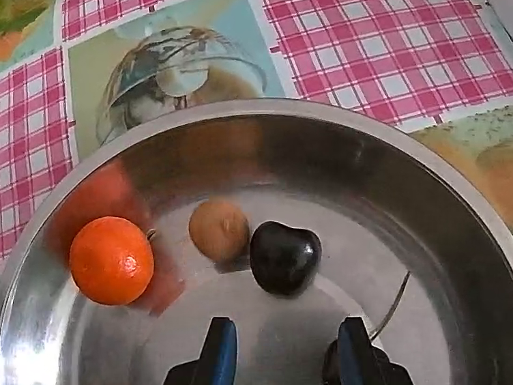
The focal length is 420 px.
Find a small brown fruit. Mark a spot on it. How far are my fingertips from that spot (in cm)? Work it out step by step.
Where the fingertips would meet: pixel (286, 337), depth ≈ 12.9 cm
Small brown fruit: pixel (218, 229), depth ≈ 17.4 cm
Forward = object depth - fingertip depth = 17.4 - 12.9 = 4.5 cm
Right of the fingertips ≈ -2.8 cm
Down from the fingertips ≈ -3.4 cm
Distance = √(forward² + right² + down²) = √(4.5² + (-2.8)² + (-3.4)²) = 6.3 cm
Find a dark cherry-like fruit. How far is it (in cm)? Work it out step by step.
Pixel: (286, 254)
Opposite edges: (249, 252), (316, 268)
Size in pixels = √((316 - 249)² + (268 - 252)²) = 69 px
True size ≈ 2.7 cm
Depth = focal length · true size / size in pixels = 420 · 2.7 / 69 = 16.4 cm
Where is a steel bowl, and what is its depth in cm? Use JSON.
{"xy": [389, 211], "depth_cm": 17.6}
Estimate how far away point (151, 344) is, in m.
0.176
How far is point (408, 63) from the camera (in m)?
0.203
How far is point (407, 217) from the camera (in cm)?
17.2
